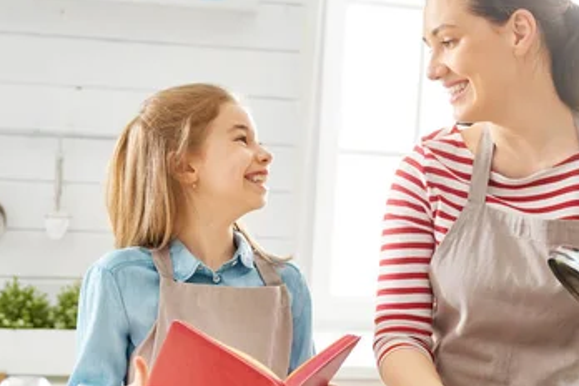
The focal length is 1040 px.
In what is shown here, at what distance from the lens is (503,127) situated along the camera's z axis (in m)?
1.76

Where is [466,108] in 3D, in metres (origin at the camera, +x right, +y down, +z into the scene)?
(0.29, -0.14, 1.70)

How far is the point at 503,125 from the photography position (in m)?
1.75

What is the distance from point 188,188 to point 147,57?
131cm

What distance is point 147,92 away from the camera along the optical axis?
313 cm

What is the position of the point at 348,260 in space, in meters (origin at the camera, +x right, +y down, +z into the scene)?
(0.20, 0.22, 3.43)

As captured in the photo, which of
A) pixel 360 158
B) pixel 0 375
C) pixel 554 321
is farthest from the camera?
pixel 360 158

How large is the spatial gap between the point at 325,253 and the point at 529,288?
173 centimetres

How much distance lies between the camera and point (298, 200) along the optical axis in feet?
10.5

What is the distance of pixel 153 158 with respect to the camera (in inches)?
74.2

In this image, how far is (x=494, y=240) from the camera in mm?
1699

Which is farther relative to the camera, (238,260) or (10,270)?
(10,270)

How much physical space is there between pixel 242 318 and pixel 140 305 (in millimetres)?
178

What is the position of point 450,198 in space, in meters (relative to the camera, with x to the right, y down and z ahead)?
(0.27, 0.01, 1.75)

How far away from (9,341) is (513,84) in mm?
1662

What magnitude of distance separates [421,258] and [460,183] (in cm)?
15

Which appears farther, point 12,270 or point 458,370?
point 12,270

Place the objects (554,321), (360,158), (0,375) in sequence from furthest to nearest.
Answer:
(360,158), (0,375), (554,321)

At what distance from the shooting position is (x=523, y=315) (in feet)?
5.50

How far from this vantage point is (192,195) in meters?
1.91

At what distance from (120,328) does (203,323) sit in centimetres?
14

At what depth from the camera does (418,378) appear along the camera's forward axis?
1600 millimetres

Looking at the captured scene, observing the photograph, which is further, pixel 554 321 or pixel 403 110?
pixel 403 110
